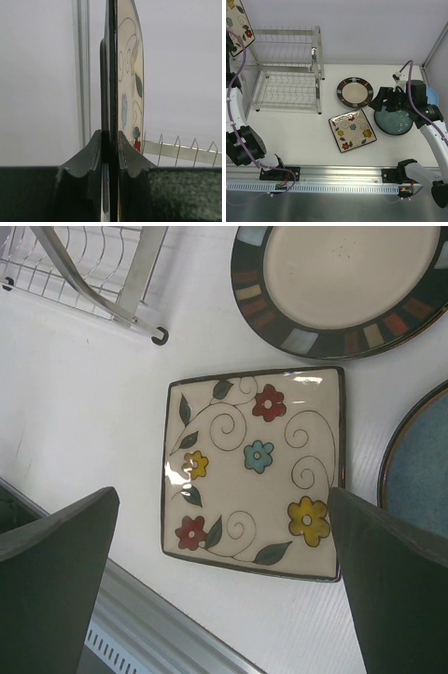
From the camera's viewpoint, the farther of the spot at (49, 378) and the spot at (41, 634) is the spot at (49, 378).
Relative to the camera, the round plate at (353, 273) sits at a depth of 34.3 cm.
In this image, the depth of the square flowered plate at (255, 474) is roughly 40.4 cm.
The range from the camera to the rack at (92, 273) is 55.3 cm.
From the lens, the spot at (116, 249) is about 53.5 cm away.
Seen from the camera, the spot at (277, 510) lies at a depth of 38.8 cm.
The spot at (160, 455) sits 47.3 cm from the camera.
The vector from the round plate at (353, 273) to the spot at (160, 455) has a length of 29.8 cm.
